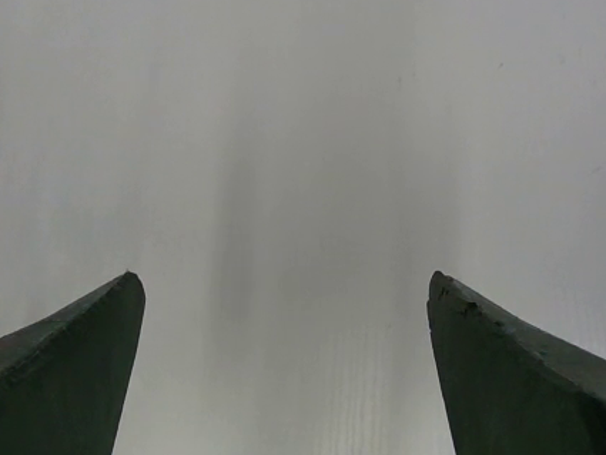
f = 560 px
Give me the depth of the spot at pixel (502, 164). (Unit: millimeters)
Approximately 313 millimeters
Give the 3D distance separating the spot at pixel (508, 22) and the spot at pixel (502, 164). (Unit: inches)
Approximately 3.5 inches
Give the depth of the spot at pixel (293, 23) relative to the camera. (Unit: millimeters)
Approximately 370 millimeters
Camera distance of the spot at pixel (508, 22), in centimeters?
Approximately 32.7 centimeters
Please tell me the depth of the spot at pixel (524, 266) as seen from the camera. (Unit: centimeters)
Approximately 30.1 centimeters
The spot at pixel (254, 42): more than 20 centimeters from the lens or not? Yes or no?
Yes
